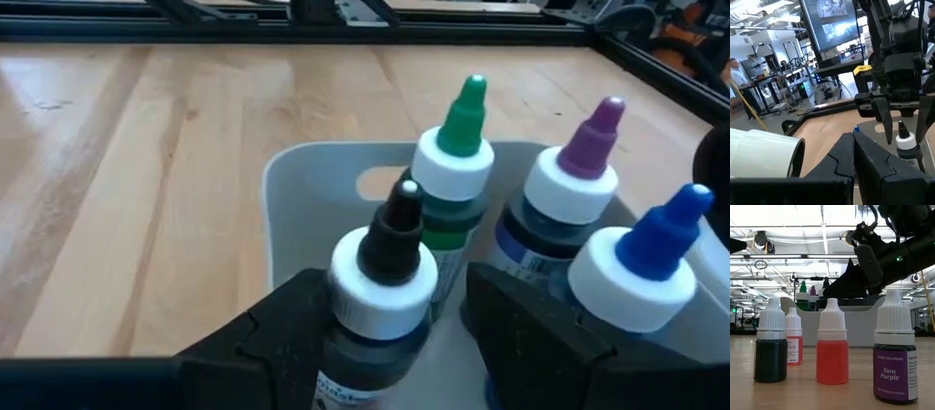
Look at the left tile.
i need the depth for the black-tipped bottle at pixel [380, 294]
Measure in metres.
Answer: 0.092 metres.
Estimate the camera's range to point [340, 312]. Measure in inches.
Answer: The camera is 3.8 inches from point [340, 312].
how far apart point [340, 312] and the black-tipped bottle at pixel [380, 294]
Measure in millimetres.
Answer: Best guess: 12 millimetres.
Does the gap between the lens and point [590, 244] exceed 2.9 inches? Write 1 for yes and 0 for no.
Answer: 1
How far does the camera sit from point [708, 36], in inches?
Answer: About 82.4 inches from the camera.
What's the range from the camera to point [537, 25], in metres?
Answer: I'd estimate 0.547 metres.
